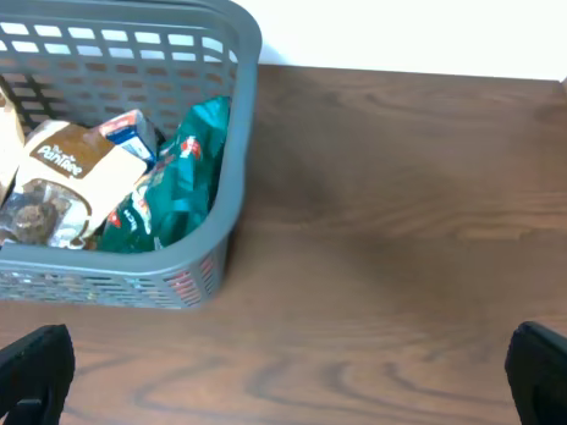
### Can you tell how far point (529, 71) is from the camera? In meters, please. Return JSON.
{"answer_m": 0.737}

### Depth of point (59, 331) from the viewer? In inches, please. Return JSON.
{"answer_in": 3.2}

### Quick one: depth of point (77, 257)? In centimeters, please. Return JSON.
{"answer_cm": 28.5}

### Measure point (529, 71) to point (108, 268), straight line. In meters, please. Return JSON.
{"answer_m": 0.809}

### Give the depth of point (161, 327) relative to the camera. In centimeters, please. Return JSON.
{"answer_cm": 50.7}

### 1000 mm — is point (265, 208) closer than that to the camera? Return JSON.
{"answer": true}

